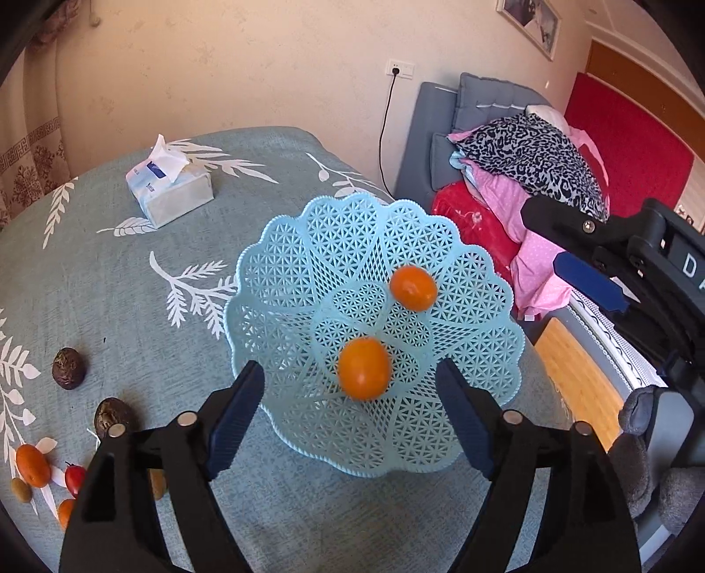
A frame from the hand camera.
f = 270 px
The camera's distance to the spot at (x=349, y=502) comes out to 137 millimeters.
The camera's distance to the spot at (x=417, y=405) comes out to 178 millimeters.
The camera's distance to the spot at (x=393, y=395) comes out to 188 millimeters.
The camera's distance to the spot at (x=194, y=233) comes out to 264 millimeters.
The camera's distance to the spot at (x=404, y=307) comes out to 240 millimeters.
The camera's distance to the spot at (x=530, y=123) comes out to 1064 millimeters.
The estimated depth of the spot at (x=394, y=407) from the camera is 179 millimeters.
